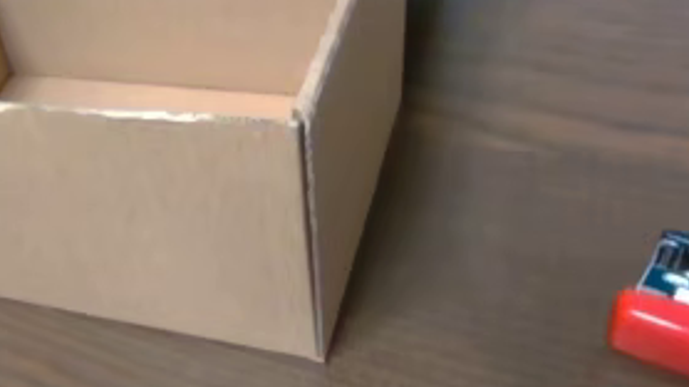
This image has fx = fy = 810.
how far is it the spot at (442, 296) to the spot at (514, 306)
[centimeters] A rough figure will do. 2cm
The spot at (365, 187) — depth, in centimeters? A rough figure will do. 28cm
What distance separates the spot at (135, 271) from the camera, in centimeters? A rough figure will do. 24cm
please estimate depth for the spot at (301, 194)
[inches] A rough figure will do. 8in
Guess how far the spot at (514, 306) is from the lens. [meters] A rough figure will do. 0.27m
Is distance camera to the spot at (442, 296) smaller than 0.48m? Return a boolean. True
